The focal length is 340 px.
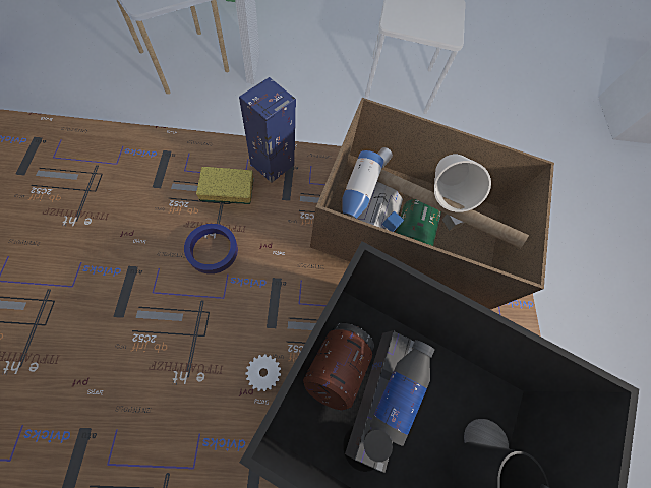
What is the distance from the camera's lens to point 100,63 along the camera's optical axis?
6.685 feet

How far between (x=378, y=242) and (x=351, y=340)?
169mm

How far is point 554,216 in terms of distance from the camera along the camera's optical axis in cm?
192.7

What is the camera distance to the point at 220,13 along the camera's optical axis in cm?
231.0

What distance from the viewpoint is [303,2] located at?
8.008 ft

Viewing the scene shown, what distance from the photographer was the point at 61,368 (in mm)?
575

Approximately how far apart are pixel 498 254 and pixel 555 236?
147.4 centimetres

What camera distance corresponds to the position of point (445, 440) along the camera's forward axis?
0.587m

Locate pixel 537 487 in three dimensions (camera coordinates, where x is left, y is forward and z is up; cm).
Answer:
(-28.3, 45.5, -32.5)

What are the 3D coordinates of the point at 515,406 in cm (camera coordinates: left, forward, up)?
(-34.5, 62.0, -29.5)

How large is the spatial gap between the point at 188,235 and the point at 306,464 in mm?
449

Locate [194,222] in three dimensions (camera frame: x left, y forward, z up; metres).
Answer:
(0.269, 0.703, 0.045)

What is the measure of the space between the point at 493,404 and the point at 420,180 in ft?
1.575

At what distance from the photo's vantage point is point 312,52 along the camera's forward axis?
7.387 ft

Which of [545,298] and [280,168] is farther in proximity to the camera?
[545,298]

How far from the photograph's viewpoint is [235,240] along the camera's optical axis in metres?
0.670

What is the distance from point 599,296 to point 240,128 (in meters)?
2.121

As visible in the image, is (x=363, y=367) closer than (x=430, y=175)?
Yes

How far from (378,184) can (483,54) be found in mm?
2350

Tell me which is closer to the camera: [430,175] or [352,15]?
[430,175]

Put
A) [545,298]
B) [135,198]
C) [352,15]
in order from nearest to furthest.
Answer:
[135,198]
[545,298]
[352,15]

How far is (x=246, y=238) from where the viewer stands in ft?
2.296

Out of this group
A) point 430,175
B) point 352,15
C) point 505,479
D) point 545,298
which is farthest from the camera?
point 352,15
